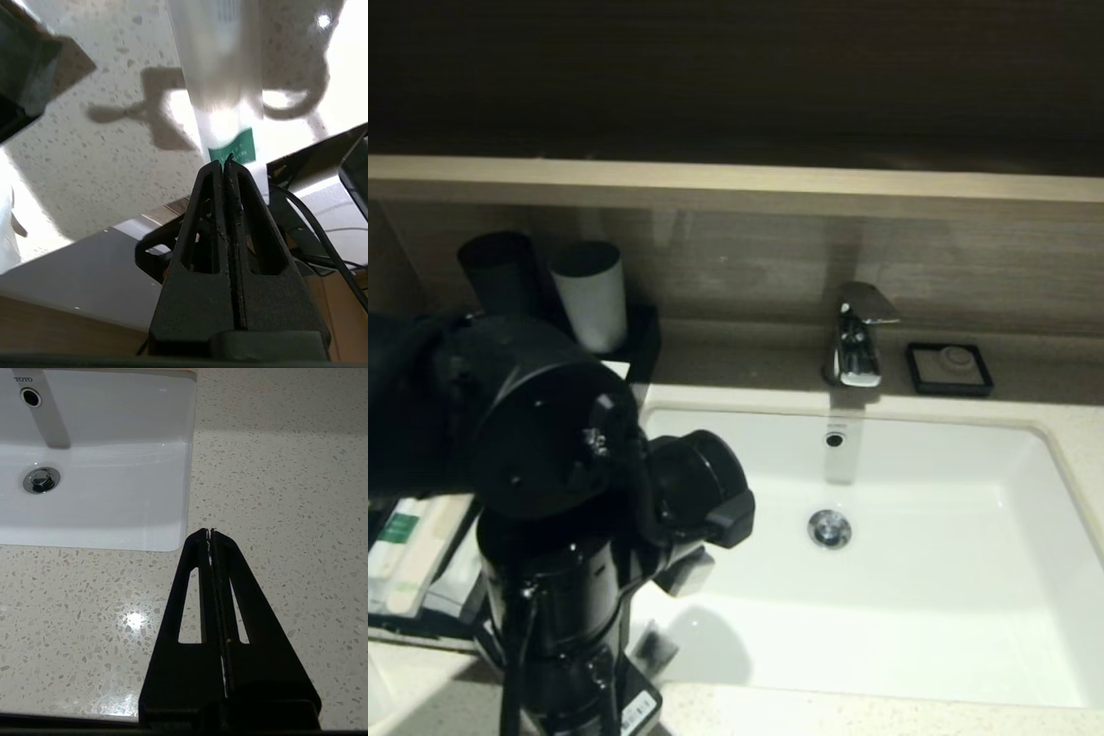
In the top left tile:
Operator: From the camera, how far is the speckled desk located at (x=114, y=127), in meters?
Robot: 0.19 m
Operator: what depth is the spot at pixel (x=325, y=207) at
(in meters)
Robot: 0.30 m
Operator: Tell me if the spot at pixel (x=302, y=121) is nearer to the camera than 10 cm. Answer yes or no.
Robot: no
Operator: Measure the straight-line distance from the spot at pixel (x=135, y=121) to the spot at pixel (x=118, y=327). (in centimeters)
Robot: 158 cm
